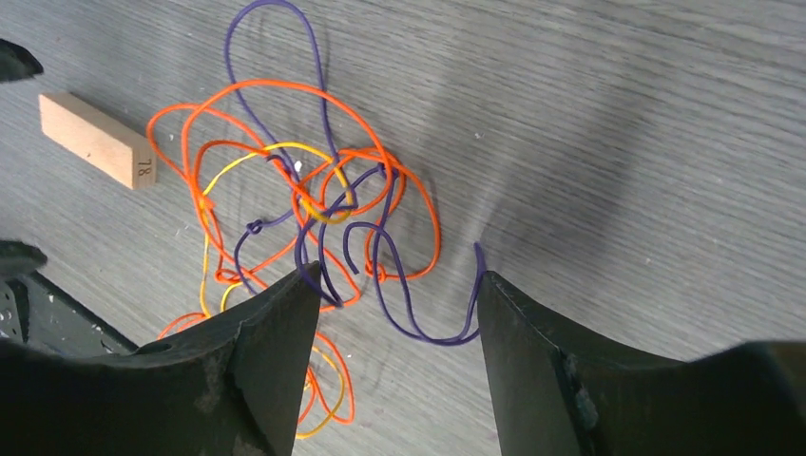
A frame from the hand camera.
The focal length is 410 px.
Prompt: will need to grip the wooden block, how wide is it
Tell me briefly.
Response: Close to 28 millimeters.

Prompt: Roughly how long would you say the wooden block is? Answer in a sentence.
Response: It's about 77 millimeters long.

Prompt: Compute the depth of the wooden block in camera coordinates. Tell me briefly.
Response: 218 millimeters, roughly.

